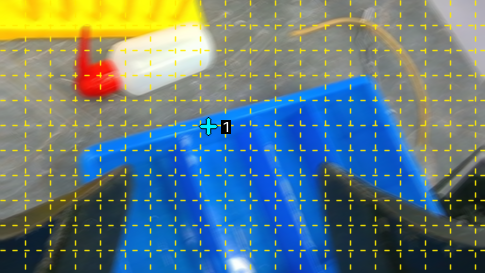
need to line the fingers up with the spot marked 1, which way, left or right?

Pretty sure it's left.

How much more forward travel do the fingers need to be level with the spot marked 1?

I'd say 0.11 m.

